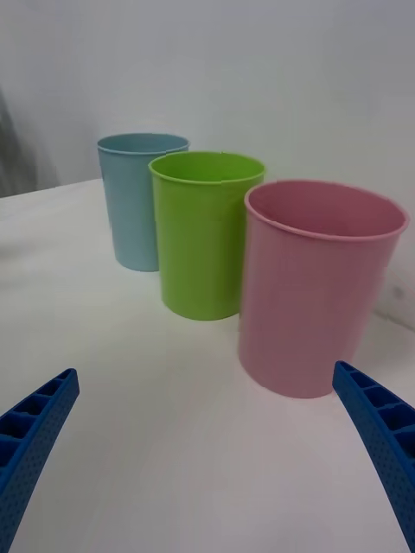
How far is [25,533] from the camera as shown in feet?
0.955

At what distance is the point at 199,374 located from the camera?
44.4 centimetres

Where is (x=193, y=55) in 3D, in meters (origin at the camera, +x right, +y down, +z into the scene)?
(-0.021, -0.441, 0.664)

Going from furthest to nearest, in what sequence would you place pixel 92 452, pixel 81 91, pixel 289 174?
1. pixel 81 91
2. pixel 289 174
3. pixel 92 452

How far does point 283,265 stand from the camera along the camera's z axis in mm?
327

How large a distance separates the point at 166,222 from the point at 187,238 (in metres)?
0.038

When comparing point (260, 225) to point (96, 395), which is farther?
point (96, 395)

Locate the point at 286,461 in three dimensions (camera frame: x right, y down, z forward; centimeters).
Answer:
(8.6, 19.0, 35.0)

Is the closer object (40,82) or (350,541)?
(350,541)

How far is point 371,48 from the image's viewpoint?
1.442ft

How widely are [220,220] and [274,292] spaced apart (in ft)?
0.448

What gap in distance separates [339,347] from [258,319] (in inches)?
3.68

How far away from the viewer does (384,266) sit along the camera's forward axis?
0.329 m

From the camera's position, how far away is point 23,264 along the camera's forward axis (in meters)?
0.658

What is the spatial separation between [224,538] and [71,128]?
4.211ft

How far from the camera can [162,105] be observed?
78.8 centimetres

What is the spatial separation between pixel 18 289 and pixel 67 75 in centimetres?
84.3

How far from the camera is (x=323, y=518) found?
30.6cm

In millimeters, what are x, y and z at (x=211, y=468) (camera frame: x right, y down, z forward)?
(7, 192, 342)

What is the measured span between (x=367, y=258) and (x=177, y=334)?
293 millimetres

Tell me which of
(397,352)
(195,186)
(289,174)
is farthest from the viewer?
(289,174)

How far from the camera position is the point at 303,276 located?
1.056 ft

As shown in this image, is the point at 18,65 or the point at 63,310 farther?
the point at 18,65
